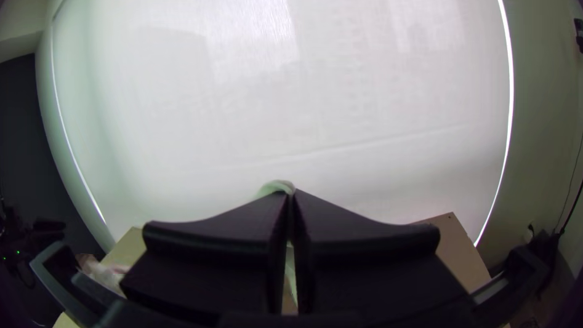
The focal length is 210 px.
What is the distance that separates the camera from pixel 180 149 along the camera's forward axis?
1.745ft

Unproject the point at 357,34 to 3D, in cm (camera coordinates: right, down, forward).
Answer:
(13.7, -26.1, 35.9)

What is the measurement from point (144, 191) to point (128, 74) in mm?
408

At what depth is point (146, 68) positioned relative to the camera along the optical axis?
1.437 feet

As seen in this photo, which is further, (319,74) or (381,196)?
(381,196)

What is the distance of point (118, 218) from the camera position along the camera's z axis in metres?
0.762

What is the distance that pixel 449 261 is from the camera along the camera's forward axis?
34.3 cm

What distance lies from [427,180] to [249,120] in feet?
1.597

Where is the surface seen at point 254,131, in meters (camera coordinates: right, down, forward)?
(-0.086, -0.075, 0.483)

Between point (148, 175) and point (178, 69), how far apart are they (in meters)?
0.378

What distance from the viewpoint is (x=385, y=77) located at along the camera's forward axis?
1.288ft

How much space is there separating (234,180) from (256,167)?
7.5 cm

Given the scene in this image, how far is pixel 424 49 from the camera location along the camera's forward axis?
348 millimetres

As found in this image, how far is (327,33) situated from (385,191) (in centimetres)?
40.6

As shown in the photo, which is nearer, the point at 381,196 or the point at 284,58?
the point at 284,58

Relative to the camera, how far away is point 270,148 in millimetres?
495

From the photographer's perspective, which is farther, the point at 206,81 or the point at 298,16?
the point at 206,81

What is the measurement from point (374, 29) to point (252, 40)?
0.263 meters

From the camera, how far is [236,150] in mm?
510

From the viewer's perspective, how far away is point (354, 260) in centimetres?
4.0

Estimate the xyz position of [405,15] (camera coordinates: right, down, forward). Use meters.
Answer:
(0.249, -0.309, 0.321)
